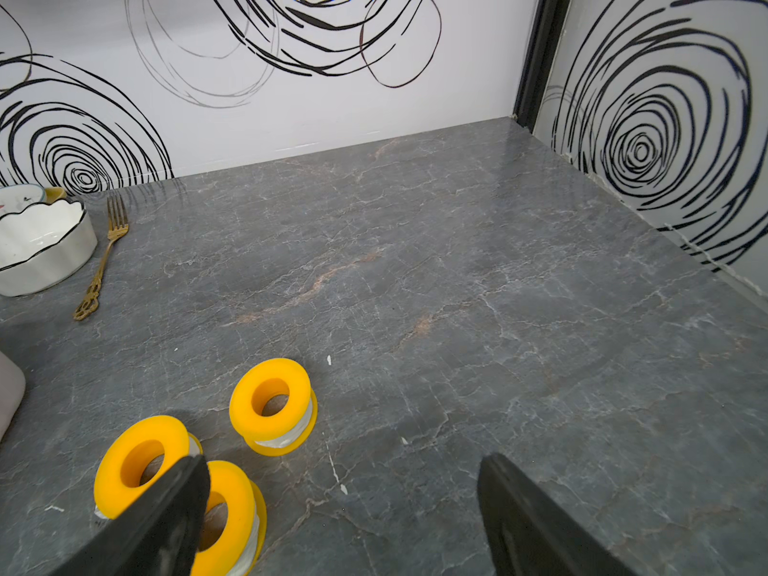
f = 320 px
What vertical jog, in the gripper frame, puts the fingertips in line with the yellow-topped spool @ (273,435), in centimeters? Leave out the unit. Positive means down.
8.4
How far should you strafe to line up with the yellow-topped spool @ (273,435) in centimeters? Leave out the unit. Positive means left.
4.5
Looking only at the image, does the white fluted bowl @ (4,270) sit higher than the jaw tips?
yes
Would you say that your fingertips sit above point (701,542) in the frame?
yes
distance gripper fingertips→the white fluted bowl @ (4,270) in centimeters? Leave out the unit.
43.4
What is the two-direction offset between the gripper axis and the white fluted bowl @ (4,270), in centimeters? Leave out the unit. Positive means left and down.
[35.7, 4.9]
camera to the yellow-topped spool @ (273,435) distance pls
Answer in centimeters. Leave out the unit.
20.7
